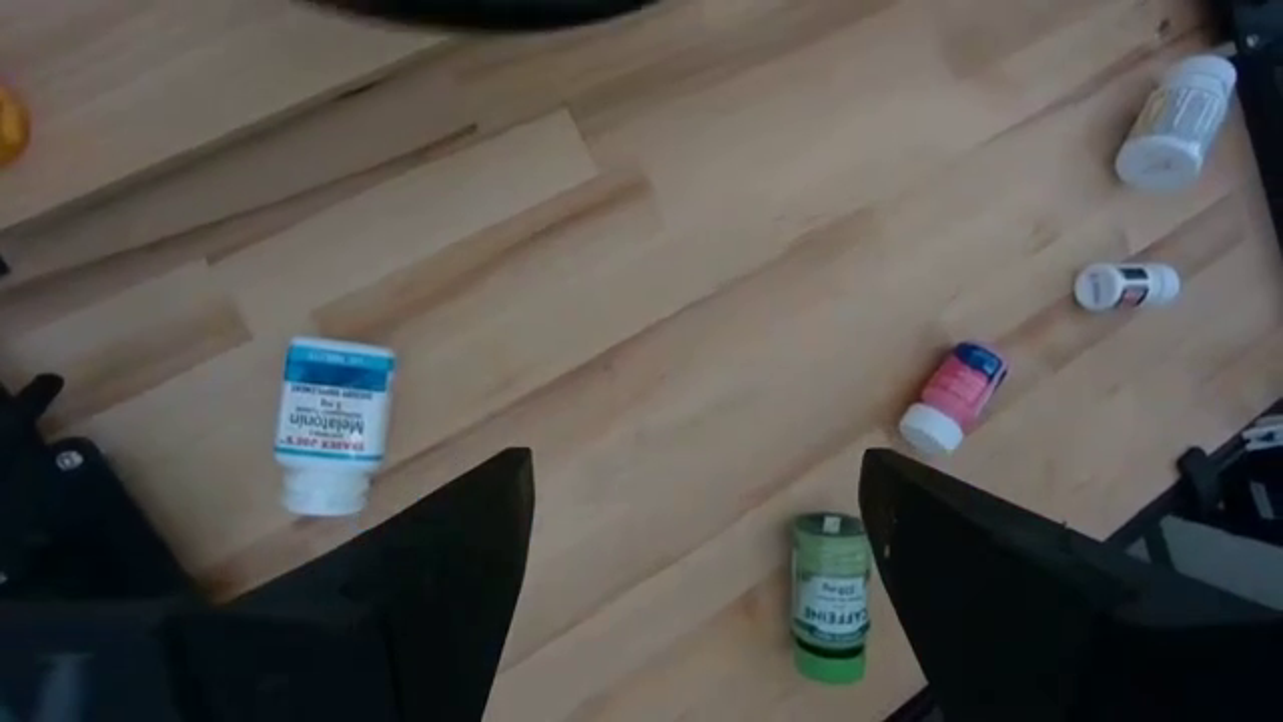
* **measured depth of the blue-labelled bottle:** 30.8 cm
* **the blue-labelled bottle size along longest axis:** 8.3 cm
